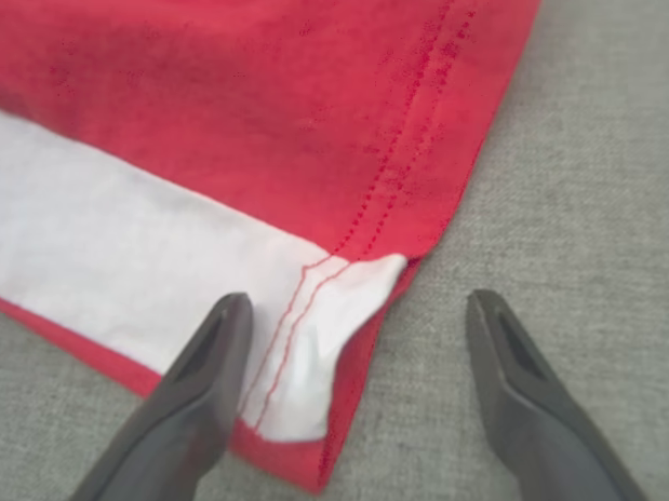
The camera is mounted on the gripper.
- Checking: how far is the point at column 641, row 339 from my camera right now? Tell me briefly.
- 9 cm, roughly.
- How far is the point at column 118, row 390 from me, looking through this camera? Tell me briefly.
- Approximately 11 cm.
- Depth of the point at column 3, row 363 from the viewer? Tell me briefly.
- About 12 cm from the camera.
